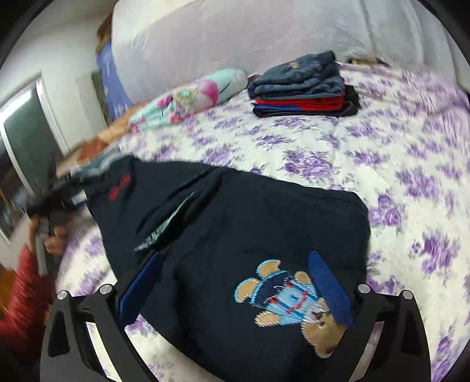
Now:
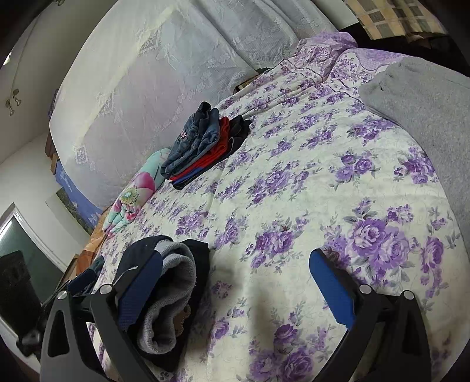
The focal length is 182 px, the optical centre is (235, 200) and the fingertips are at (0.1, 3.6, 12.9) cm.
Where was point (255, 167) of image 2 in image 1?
[394, 153]
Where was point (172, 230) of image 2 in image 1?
[273, 160]
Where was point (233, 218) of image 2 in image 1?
[389, 197]
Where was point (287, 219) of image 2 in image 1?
[445, 235]
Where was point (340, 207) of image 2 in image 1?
out of view
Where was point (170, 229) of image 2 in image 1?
[266, 157]
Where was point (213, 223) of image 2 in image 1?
[356, 186]
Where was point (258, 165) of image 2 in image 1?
[396, 152]
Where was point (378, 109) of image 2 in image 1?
out of view
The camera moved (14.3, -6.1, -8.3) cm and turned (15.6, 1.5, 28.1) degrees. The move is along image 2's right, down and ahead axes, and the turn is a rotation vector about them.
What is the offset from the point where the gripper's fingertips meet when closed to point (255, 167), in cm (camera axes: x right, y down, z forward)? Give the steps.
Match in image 1: (394, 153)
Lens distortion: too large to triangulate
Depth: about 29.1 cm
Right of the camera = (x - centre x) * depth / focal length = (255 - 235) * 29.1 / 182 = 3.2 cm
Down from the camera = (y - centre y) * depth / focal length = (167 - 200) * 29.1 / 182 = -5.3 cm
From the fingertips = (right, down, depth) - fingertips = (3.2, -5.3, 29.1) - (0.1, 3.6, 12.9) = (3.1, -8.9, 16.2) cm
Between the fingers? no
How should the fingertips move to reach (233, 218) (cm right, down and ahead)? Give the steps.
Match in image 1: (389, 197)
Lens distortion: too large to triangulate
Depth: about 22.7 cm
Right of the camera: about -0.4 cm
Down from the camera: about 2.2 cm
From the fingertips = (right, down, depth) - fingertips = (-0.4, 2.2, 22.7) - (0.1, 3.6, 12.9) = (-0.5, -1.4, 9.8) cm
Between the fingers? no
